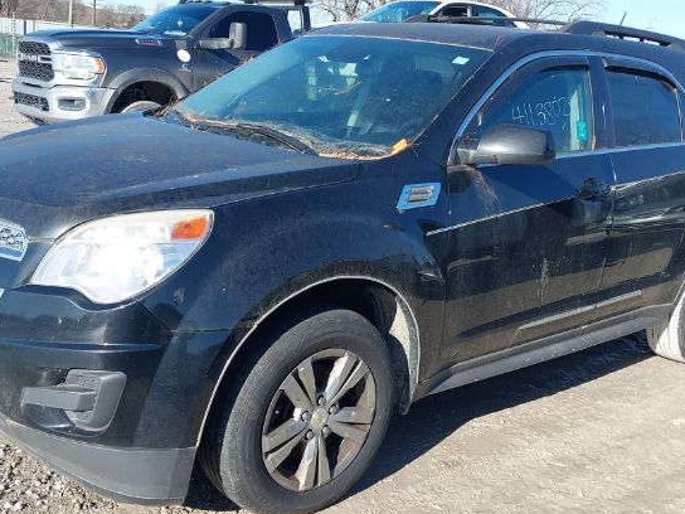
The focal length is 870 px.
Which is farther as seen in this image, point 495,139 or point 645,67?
point 645,67

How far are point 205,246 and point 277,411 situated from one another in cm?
72

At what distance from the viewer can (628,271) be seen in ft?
15.5

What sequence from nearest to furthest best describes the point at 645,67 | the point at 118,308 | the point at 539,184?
1. the point at 118,308
2. the point at 539,184
3. the point at 645,67

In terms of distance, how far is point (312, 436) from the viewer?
331 cm

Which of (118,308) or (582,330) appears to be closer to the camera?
(118,308)

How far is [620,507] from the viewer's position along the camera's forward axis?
379cm

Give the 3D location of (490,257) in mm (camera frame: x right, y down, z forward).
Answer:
(644, 3, 3819)

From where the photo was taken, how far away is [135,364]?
277 centimetres

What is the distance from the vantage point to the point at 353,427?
3.45 metres

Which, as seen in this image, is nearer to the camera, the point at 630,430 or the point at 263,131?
the point at 263,131

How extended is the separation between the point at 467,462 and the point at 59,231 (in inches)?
86.3

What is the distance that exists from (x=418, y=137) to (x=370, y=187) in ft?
1.33

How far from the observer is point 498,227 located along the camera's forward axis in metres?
3.83

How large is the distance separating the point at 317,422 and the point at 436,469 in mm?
896

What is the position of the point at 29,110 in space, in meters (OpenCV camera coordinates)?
(-3.68, -1.73, 10.18)

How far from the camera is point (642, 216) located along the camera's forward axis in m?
4.70

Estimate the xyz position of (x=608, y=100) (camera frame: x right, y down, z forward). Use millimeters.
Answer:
(1394, -821, 4622)

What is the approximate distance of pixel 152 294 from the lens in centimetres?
278

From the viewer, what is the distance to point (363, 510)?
3.54 m

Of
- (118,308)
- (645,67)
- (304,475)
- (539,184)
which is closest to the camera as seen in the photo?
(118,308)

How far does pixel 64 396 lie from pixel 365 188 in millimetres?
1360

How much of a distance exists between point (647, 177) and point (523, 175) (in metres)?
1.09
